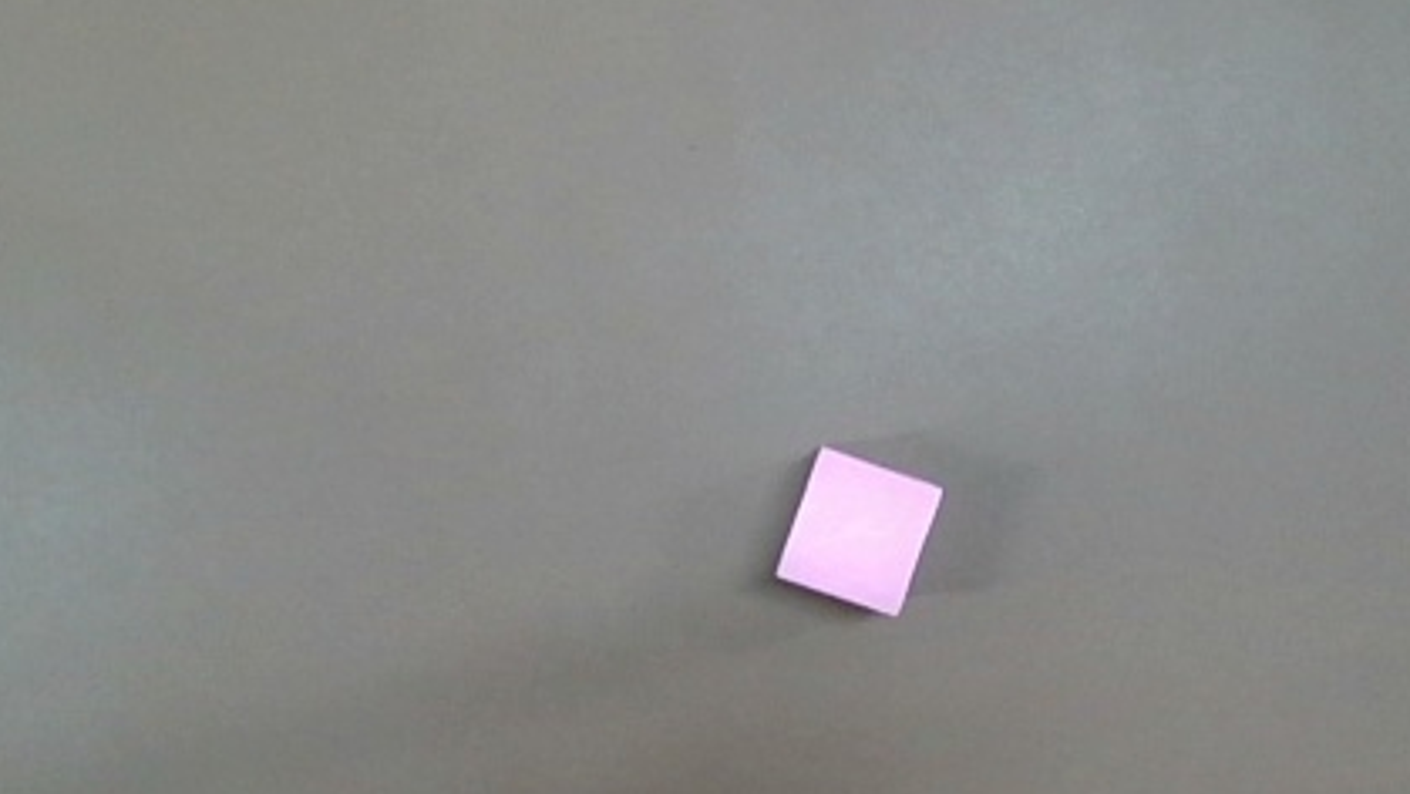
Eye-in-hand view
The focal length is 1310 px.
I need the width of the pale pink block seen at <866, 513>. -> I'd estimate 5.9 centimetres.
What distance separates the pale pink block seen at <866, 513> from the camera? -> Approximately 59.1 centimetres.
